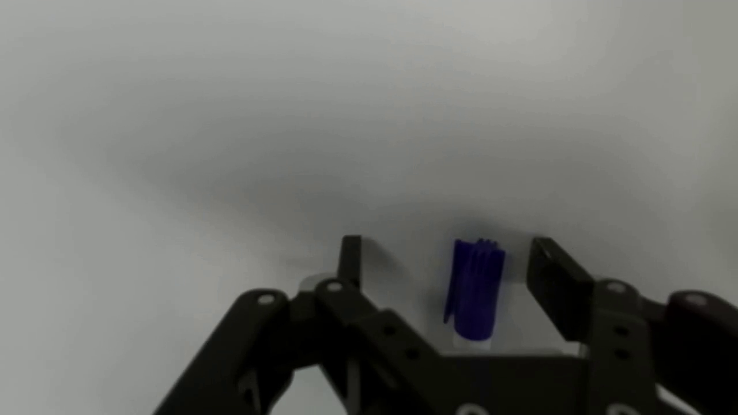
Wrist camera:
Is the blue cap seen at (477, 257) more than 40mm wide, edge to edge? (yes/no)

no

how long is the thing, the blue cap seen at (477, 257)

3.9cm

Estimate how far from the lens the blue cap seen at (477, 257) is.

15.4cm

